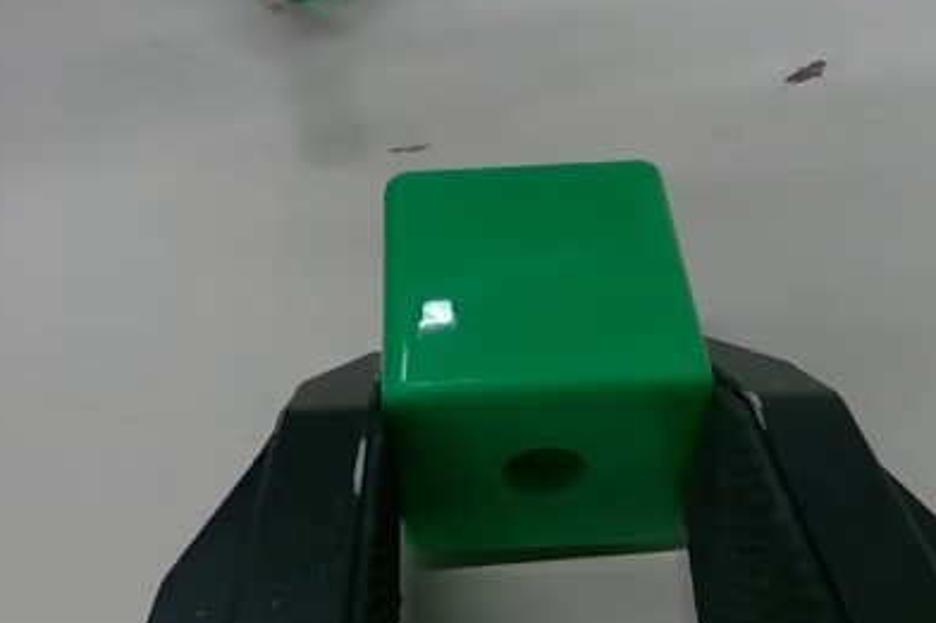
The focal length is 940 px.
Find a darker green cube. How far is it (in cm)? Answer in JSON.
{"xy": [540, 352], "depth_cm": 8.0}
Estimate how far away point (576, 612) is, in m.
0.094
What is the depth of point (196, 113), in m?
0.153
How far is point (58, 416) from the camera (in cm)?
11.7
